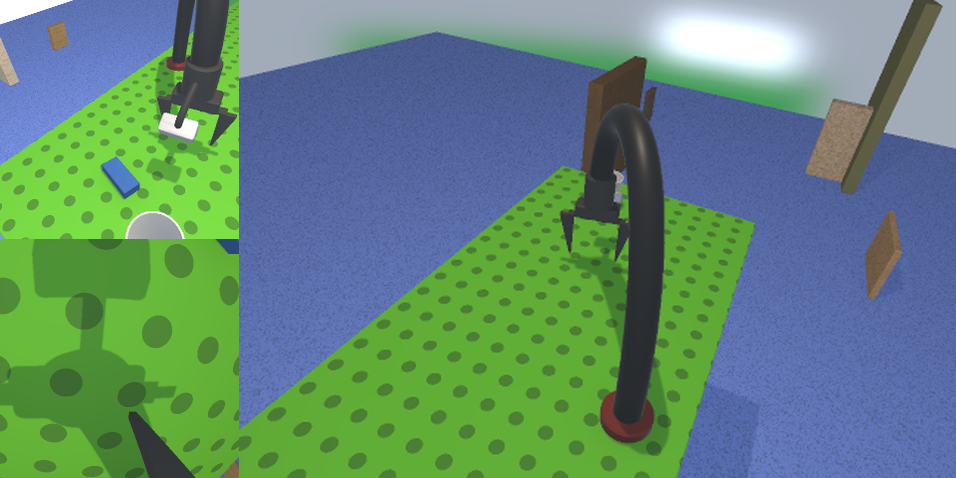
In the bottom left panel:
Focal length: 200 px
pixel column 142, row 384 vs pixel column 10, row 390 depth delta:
26 mm.
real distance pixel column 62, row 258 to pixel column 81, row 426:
134 mm.
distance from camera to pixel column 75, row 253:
107 mm.
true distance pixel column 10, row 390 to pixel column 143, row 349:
106 mm.
